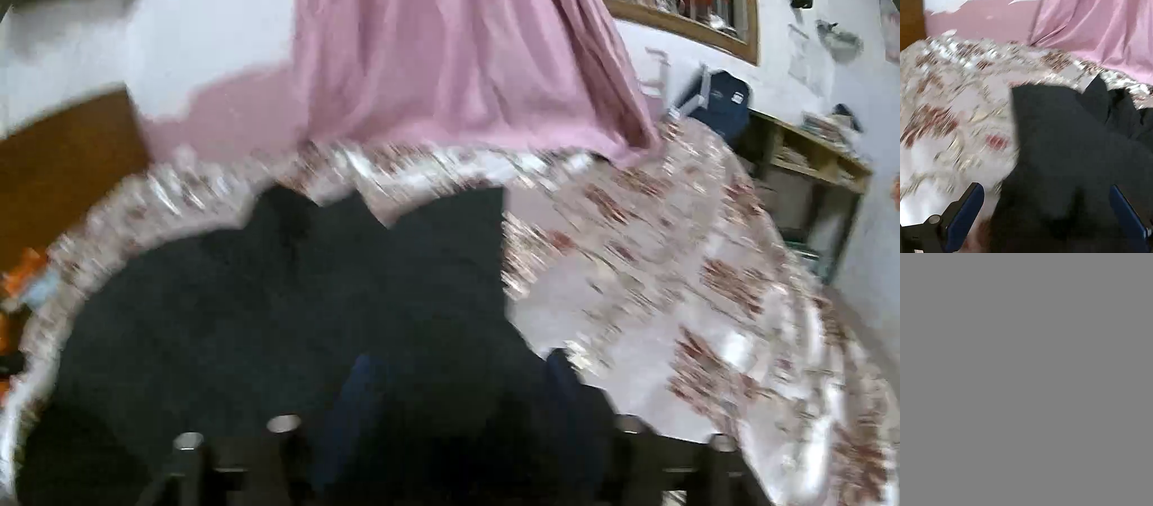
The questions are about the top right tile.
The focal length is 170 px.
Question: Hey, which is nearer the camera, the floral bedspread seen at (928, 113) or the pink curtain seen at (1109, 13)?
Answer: the floral bedspread

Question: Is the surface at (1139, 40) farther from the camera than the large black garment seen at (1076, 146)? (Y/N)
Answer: Y

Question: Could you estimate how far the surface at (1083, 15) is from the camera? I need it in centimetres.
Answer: 78.2 cm

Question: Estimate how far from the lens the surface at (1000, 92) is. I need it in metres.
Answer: 0.376 m

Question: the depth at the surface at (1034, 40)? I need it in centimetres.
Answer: 93.4 cm

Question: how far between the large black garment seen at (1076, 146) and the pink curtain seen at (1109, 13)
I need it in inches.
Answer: 40.0 in

